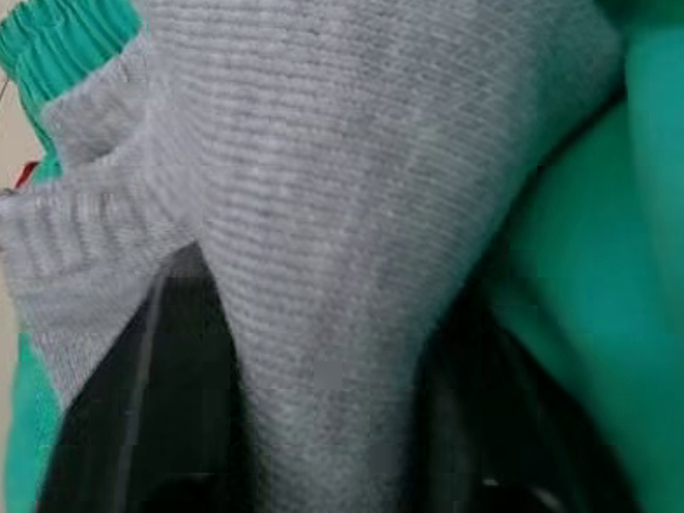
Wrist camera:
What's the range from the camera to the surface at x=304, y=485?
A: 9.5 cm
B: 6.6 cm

B

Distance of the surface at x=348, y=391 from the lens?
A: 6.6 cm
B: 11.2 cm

A

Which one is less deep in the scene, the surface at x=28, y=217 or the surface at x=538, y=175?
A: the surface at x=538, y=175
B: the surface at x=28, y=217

A

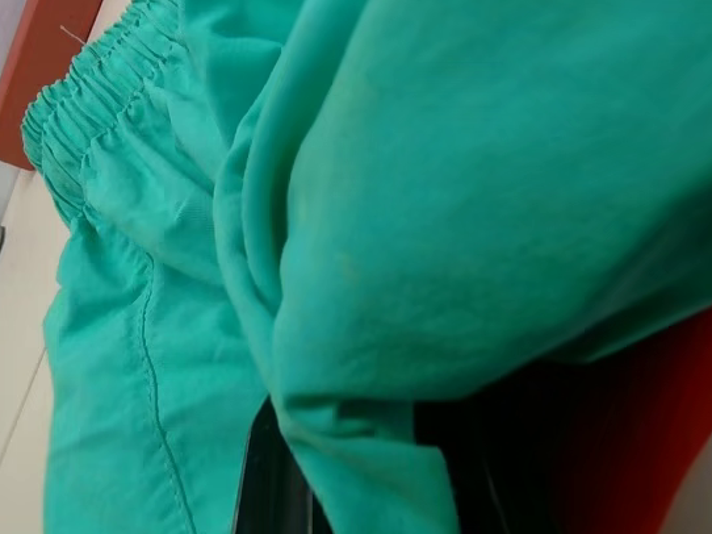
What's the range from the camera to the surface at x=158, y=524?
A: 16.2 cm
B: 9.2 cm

B

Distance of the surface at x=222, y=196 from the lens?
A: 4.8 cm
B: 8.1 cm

B

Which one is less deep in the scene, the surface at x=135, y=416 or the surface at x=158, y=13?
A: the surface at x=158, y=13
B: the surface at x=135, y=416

B

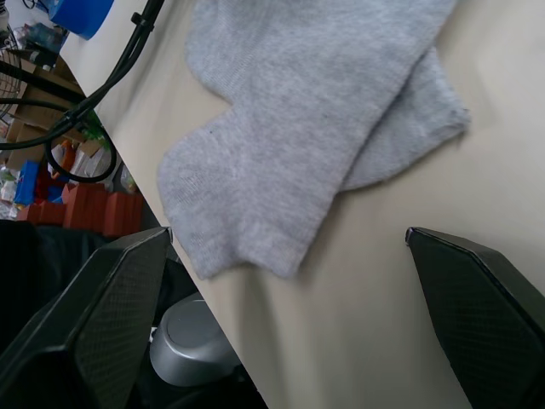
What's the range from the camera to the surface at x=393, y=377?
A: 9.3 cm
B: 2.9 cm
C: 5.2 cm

A

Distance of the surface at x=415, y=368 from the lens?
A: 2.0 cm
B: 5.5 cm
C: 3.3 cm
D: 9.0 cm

D

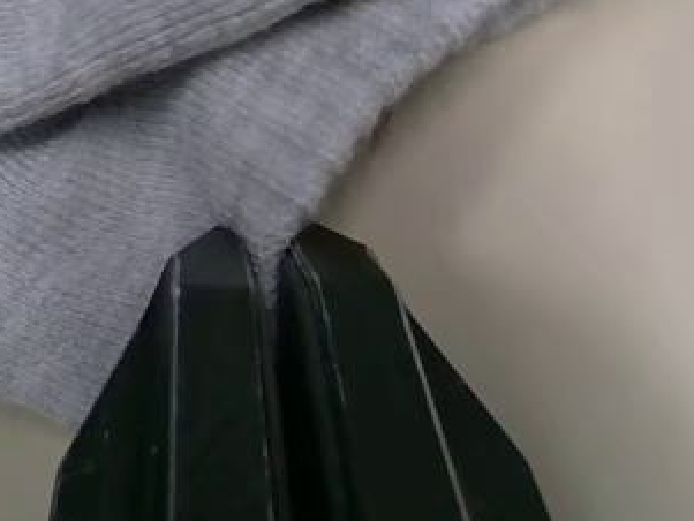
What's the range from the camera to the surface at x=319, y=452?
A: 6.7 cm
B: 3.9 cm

A

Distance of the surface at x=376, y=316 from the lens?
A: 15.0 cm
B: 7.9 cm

B

